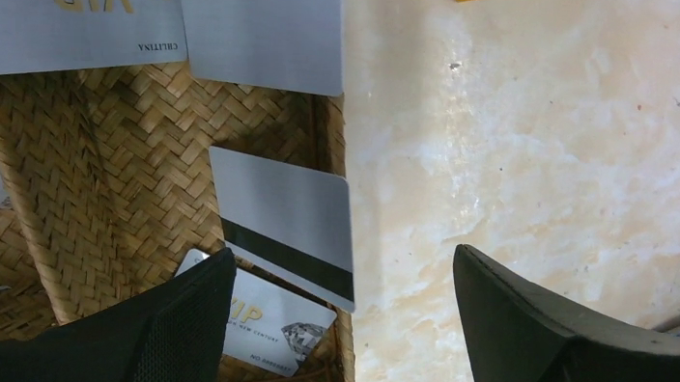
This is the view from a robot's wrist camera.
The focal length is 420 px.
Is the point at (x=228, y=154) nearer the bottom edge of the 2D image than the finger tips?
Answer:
No.
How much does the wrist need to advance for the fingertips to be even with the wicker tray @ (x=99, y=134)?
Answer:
Looks like 56 mm.
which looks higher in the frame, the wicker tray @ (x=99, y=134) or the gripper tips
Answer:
In the frame, the wicker tray @ (x=99, y=134) appears higher than the gripper tips.
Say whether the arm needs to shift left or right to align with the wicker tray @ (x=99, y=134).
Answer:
Looks like left.
